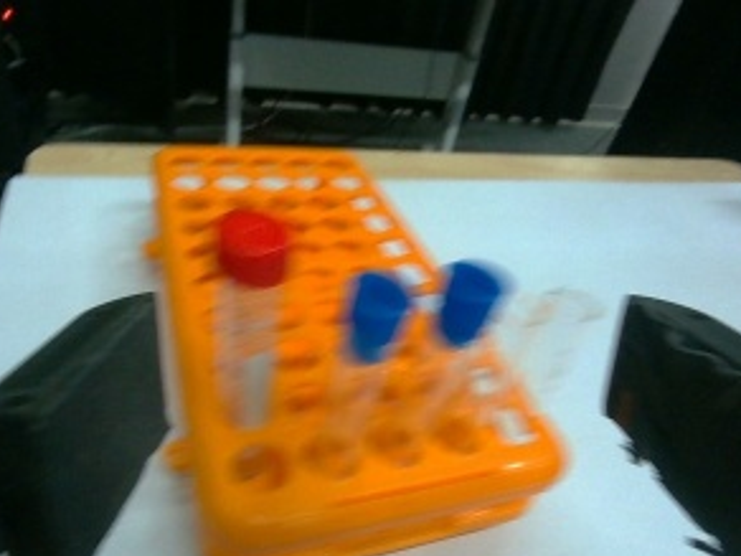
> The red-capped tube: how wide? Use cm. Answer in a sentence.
It's about 1.6 cm across.
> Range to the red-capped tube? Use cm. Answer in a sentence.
The depth is 13.1 cm.
